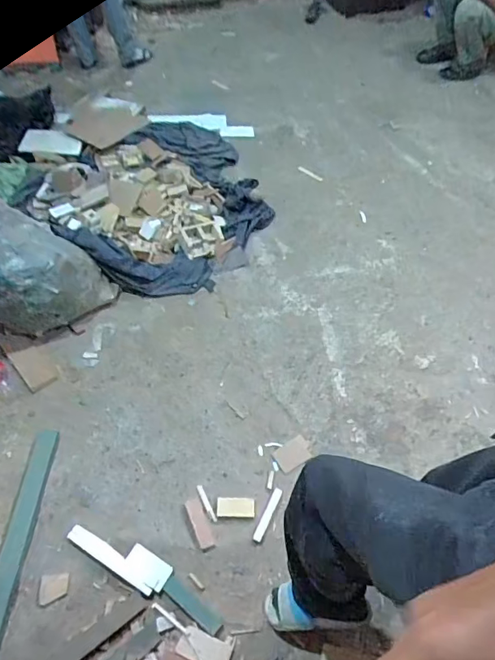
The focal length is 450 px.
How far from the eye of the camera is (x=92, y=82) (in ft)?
7.757

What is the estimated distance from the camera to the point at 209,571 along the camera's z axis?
3.729ft

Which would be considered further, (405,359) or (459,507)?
(405,359)

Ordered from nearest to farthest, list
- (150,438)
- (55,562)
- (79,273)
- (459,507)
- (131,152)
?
(459,507) → (55,562) → (150,438) → (79,273) → (131,152)

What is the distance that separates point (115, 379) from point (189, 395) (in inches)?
9.48

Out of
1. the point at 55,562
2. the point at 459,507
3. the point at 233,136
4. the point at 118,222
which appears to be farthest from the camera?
the point at 233,136

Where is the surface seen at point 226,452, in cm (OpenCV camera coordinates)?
(-6.1, 36.2, 132.5)

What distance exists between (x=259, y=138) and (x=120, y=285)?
112.3 centimetres

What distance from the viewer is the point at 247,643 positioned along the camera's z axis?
104.3cm

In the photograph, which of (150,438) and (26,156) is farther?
(26,156)

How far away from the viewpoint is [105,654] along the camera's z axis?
1028 mm

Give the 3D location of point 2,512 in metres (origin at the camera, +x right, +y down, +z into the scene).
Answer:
(-0.650, 0.485, 1.193)

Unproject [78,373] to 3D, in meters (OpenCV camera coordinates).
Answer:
(-0.546, 0.139, 1.450)

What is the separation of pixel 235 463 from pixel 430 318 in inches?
35.54

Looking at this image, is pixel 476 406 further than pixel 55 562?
Yes

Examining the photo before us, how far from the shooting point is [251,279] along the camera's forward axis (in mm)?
1697

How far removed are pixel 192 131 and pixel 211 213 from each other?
0.517 meters

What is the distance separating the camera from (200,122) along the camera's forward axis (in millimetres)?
2139

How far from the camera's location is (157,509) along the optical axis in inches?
47.72

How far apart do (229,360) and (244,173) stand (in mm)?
1114

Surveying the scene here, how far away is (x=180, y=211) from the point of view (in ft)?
6.006

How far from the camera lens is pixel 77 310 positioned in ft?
4.866

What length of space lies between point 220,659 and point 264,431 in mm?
572
